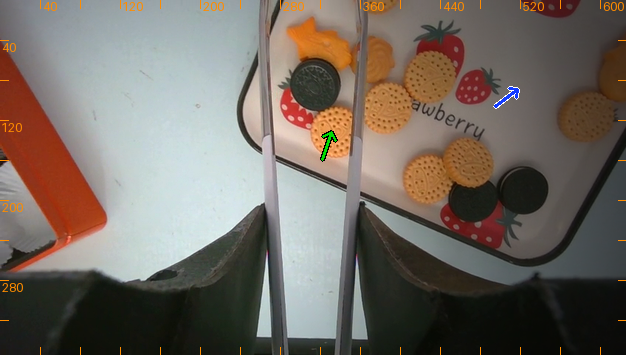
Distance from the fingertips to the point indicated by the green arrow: 16.4 cm.
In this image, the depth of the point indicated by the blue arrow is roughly 30.6 cm.
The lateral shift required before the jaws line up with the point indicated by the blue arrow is 19.8 cm to the right.
